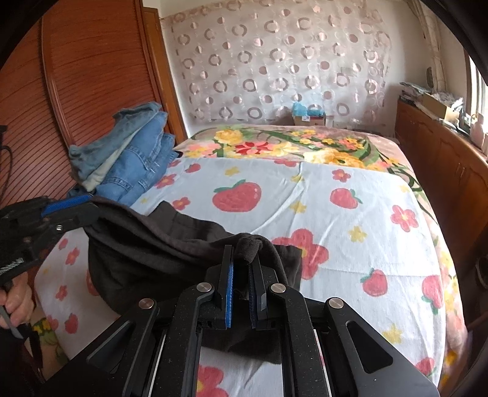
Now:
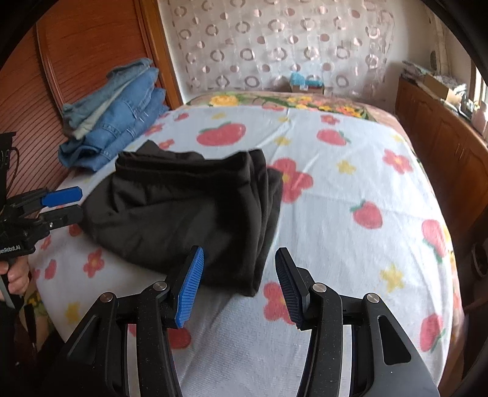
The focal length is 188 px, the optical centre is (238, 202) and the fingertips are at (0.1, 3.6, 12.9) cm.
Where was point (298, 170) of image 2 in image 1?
[315, 243]
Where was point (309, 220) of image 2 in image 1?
[325, 294]
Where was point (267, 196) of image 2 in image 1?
[290, 279]
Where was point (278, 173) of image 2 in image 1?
[299, 252]
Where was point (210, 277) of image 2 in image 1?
[240, 348]
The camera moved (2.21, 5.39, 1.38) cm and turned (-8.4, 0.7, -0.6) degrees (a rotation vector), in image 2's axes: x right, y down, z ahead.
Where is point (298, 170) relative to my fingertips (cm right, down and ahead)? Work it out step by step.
In image 1: (315, 243)
Lens distortion: too large to triangulate
Estimated depth: about 20.1 cm
Right of the camera: about 6.7 cm
Down from the camera: about -3.5 cm
From the fingertips = (right, down, depth) - fingertips = (6.7, -3.5, 20.1) - (0.1, 3.6, 12.9) = (6.6, -7.1, 7.2) cm
Between the fingers? no
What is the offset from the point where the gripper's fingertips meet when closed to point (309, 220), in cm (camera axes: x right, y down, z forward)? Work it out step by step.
In image 1: (325, 294)
Lens distortion: too large to triangulate
Estimated depth: about 15.7 cm
Right of the camera: about 6.3 cm
Down from the camera: about 1.6 cm
From the fingertips = (right, down, depth) - fingertips = (6.3, 1.6, 15.7) - (0.1, 3.6, 12.9) = (6.2, -2.0, 2.8) cm
Between the fingers? no
